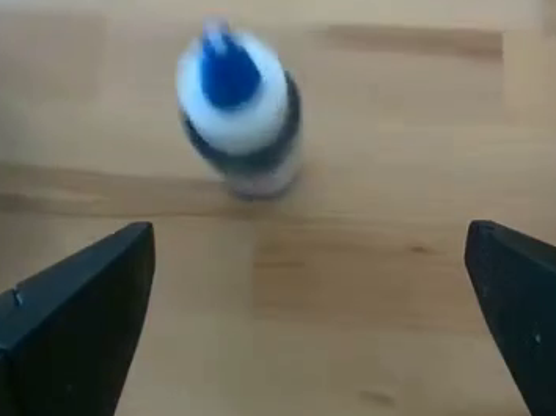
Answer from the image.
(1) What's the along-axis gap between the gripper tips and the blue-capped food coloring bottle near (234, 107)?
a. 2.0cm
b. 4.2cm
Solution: b.
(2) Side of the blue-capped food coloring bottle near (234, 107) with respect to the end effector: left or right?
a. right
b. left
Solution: b.
